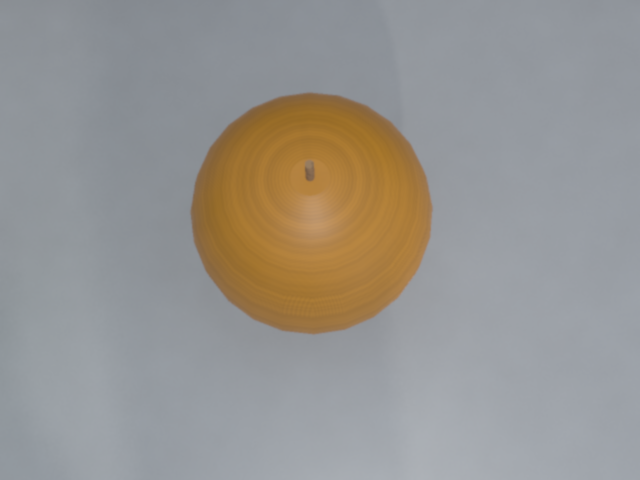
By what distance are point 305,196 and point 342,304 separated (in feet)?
0.112

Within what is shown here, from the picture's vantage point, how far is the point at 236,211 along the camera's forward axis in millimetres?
220

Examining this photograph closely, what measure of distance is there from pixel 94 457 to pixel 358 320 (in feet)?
0.348

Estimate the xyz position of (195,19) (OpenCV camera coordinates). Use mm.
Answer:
(-50, -88, 309)

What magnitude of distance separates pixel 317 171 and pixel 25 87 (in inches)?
5.81

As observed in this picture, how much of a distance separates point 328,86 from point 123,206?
0.298ft

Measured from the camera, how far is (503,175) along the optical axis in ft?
0.957

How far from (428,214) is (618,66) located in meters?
0.122

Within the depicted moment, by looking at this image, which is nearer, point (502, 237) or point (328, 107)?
point (328, 107)

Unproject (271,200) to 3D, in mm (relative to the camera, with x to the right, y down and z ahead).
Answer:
(-14, -11, 216)

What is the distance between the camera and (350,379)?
27.2 centimetres

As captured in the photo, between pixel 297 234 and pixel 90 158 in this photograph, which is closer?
pixel 297 234

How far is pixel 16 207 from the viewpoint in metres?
0.289

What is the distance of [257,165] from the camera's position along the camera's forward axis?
22.0 cm

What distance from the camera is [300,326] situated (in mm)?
235

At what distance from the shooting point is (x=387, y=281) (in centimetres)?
22.8

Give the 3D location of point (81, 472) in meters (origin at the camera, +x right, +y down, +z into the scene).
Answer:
(-0.082, 0.080, 0.265)

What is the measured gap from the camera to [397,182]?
223 millimetres

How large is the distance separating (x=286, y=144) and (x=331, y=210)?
0.024 meters

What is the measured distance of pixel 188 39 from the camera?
1.006 ft
